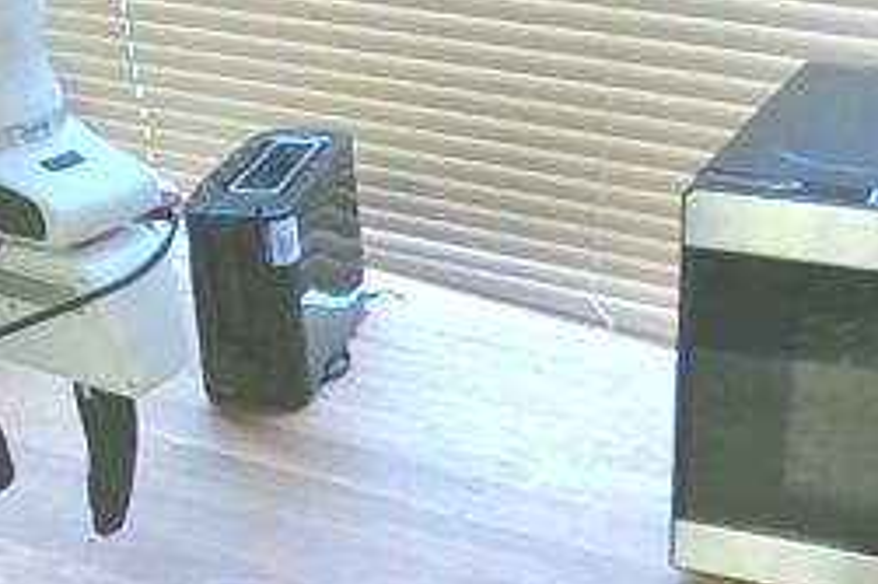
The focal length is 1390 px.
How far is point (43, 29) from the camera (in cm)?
63.1
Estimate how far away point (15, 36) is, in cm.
61.3
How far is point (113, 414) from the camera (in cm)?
69.9
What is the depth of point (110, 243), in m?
0.64
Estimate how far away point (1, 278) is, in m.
0.67
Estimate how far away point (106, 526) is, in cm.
73.2
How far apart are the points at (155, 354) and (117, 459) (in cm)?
8.6
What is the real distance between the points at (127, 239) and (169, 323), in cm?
4.3
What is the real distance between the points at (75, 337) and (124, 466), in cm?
8.7
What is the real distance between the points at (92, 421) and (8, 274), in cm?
8.1
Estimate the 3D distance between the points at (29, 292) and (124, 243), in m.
0.06
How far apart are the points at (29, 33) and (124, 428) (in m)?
0.20
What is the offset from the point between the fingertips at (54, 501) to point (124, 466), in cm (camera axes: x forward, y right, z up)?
-3.5, 5.1, 1.9
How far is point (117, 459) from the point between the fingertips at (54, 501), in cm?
6.9
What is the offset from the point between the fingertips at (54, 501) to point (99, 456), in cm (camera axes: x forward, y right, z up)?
-5.4, 4.5, 2.4
